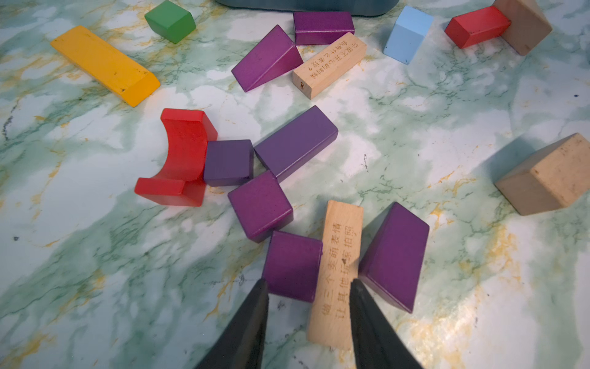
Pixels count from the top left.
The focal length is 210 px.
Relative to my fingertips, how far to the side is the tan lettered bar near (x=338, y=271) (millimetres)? 20 millimetres right
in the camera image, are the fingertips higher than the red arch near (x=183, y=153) No
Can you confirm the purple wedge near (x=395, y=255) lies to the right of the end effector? Yes
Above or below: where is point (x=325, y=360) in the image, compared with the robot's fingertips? Below
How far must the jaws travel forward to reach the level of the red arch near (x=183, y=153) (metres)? 0.075 metres
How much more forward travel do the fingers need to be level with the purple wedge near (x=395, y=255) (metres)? 0.030 metres
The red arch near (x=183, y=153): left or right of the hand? Left
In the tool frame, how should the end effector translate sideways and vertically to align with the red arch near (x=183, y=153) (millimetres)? 87 millimetres left, 33 millimetres up
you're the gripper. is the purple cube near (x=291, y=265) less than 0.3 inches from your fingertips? No
